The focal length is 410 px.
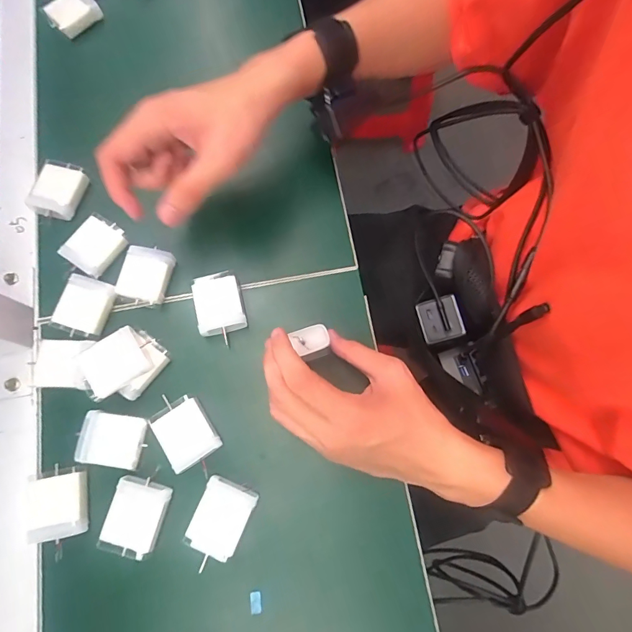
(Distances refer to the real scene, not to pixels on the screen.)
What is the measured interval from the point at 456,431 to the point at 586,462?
189mm

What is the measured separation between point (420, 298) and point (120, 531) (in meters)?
0.380

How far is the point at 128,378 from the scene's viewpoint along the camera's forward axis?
0.332 metres

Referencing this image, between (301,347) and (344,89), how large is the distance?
231 mm

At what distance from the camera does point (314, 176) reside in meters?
0.422

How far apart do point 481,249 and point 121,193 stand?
34.5cm

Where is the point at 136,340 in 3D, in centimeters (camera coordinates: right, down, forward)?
(-14.8, 2.0, 33.9)

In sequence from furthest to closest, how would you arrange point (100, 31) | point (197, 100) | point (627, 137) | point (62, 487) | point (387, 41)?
1. point (100, 31)
2. point (387, 41)
3. point (62, 487)
4. point (197, 100)
5. point (627, 137)

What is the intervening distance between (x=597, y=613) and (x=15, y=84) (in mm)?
1623

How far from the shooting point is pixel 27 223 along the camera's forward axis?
1.309ft

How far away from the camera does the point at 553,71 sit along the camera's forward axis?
34.5 cm

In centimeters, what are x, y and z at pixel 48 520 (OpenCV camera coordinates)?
(-20.6, 15.7, 31.5)

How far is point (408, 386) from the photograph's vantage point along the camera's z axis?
0.308 metres

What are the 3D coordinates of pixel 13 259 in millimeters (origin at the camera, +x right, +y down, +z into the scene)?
(-284, -53, 384)

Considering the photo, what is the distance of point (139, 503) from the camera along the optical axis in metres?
0.321

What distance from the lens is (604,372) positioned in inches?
11.82

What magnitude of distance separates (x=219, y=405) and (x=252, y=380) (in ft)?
0.115

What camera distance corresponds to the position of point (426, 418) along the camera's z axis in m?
0.302

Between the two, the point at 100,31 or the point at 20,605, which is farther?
the point at 100,31

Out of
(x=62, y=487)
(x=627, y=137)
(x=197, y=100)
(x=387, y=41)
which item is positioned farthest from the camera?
(x=387, y=41)

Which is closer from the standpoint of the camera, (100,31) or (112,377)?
(112,377)

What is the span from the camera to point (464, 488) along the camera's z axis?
0.301 m

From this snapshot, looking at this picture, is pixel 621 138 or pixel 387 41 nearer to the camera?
pixel 621 138
